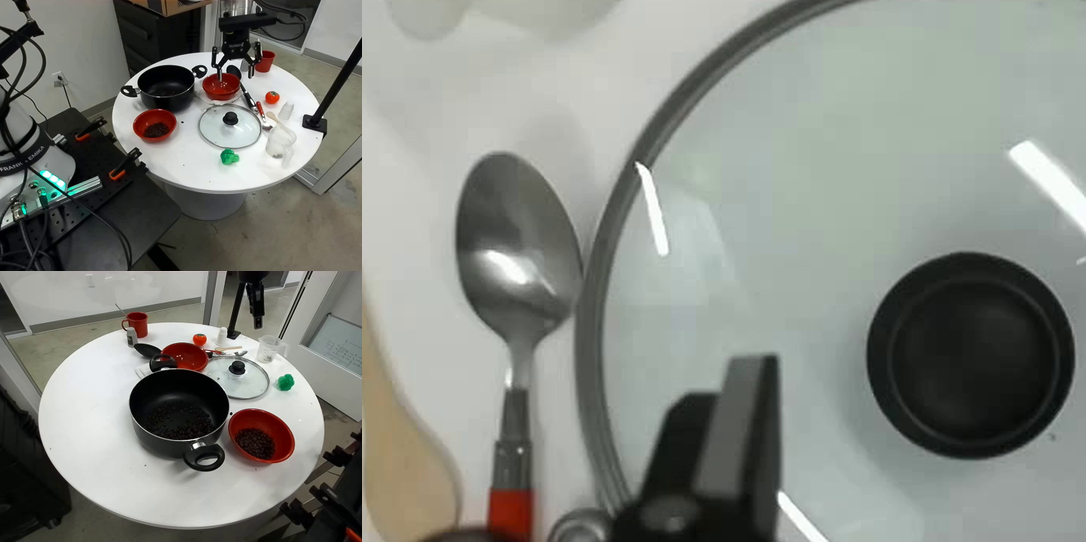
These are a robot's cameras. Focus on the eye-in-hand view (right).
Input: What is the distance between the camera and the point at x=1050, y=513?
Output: I'd say 35.7 cm.
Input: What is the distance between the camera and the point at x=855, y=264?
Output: I'd say 37.4 cm.
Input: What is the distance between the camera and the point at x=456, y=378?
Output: I'd say 40.3 cm.
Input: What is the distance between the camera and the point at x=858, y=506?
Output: I'd say 37.0 cm.
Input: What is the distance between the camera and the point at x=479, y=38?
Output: I'd say 40.7 cm.
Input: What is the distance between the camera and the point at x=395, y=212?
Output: I'd say 41.0 cm.
